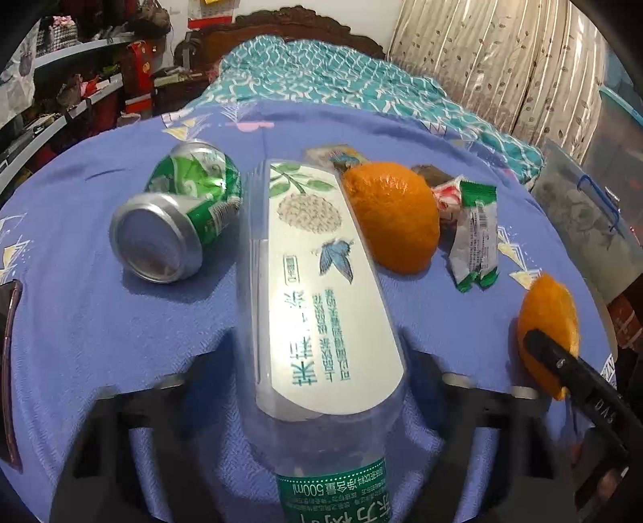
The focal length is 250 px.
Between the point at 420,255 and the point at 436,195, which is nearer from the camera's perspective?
the point at 420,255

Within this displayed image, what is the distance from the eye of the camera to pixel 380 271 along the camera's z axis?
179 mm

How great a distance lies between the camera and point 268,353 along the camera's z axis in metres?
0.077

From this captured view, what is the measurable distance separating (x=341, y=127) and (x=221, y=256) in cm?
35.2

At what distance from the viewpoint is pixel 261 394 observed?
0.229ft

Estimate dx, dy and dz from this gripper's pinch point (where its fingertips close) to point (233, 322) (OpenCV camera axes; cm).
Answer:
(-4.7, -0.5, 0.6)

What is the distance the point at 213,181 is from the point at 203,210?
3.6cm

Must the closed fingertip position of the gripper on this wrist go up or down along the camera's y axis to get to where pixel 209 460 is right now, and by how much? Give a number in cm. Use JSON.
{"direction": "down", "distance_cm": 5.9}

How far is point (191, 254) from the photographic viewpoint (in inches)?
4.86

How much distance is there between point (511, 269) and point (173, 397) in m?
0.315

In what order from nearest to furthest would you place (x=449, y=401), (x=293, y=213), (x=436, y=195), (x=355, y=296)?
1. (x=449, y=401)
2. (x=355, y=296)
3. (x=293, y=213)
4. (x=436, y=195)

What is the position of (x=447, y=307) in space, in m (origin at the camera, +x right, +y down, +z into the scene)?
(0.101, 0.029, 0.169)

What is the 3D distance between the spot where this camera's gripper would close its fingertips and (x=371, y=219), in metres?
0.087

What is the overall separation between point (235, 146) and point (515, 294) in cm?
37.6

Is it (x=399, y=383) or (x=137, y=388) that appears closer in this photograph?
(x=399, y=383)

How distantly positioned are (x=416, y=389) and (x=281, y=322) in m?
0.060

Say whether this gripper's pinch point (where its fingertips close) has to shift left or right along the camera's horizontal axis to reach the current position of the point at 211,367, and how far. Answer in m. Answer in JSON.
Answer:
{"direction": "left", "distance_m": 0.043}

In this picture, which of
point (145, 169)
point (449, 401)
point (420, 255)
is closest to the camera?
point (449, 401)

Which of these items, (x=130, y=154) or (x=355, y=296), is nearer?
(x=355, y=296)

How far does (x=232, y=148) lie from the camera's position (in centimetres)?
27.9

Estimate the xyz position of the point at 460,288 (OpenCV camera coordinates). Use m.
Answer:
(0.122, 0.015, 0.183)

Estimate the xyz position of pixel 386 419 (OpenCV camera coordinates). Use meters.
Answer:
(0.025, 0.052, 0.073)

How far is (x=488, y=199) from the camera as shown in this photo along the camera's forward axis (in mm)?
183

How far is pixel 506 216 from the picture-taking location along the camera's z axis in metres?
0.306

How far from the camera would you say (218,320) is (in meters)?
0.135

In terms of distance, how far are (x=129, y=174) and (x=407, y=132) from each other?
483mm

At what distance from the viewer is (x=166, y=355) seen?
11.6 centimetres
